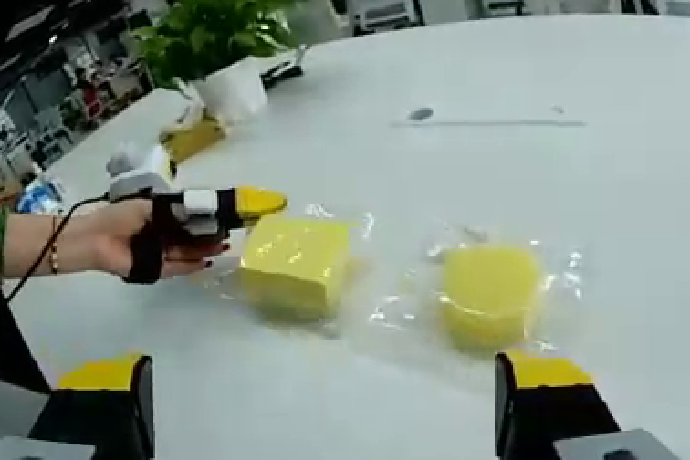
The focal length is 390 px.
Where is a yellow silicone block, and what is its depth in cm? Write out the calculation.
Position in the image: (292, 269)
Endpoints: (241, 262), (345, 272)
Apparent size = √((345 − 241)² + (272 − 262)²) = 104 px
True size ≈ 9.0 cm
Depth = focal length × true size ÷ apparent size = 390 × 9.0 ÷ 104 = 33.8 cm
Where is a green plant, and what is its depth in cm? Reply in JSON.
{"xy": [216, 28], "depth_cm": 73.1}
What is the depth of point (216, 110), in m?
0.829
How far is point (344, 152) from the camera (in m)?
0.563
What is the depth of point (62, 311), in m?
0.472
